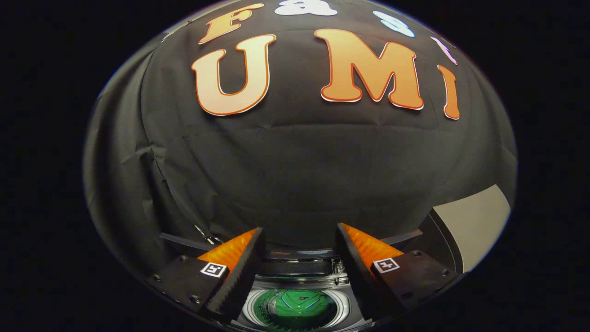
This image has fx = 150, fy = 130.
Need depth of the surface at [192, 128] from the camera. Tell me briefly.
Estimated at 47.4 centimeters.

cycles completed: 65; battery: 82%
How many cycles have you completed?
65 cycles

What is the depth value of the point seen at [295, 174]? Answer in a sentence.
I'd estimate 54.0 centimeters.

From the viewpoint of this shot, is the surface at [303, 130] under 20 centimeters away?
no

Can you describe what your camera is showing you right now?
I see a fisheye view of a dark, wrinkled cloth backdrop with large decorative letters on it, including an orange U, M and I. My two gripper fingers, with orange parts and small black-and-white markers, reach in from the bottom. Between them is a shiny green round area, and there is a pale panel at the right.

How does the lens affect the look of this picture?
Strong fisheye distortion with black corners.

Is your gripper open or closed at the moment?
My gripper is open, with a clear gap between the two fingers.

